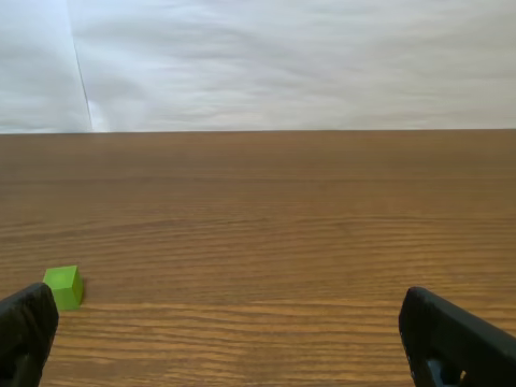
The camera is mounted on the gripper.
Exercise: find the lateral displacement from the fingertips to the small green cube at column 61, row 277. [cm] left: 15.2
How far must you still advance to be level with the small green cube at column 61, row 277? [cm] Number only. 13.5
